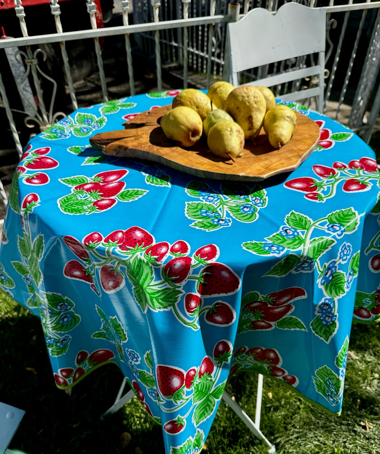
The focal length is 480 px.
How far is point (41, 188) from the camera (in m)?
0.936
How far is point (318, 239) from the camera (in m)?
0.829
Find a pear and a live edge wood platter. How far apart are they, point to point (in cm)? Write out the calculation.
Pear: at (247, 109), depth ≈ 101.6 cm
Live edge wood platter: at (200, 157), depth ≈ 98.9 cm
Gap across the image ≈ 14.5 cm
Depth gap = 101.6 - 98.9 = 2.7 cm
Total distance = √(gap across the image² + depth gap²) = √(14.5² + 2.7²) = 14.7 cm
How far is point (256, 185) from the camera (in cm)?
96.6
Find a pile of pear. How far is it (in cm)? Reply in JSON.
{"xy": [228, 118], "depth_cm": 101.4}
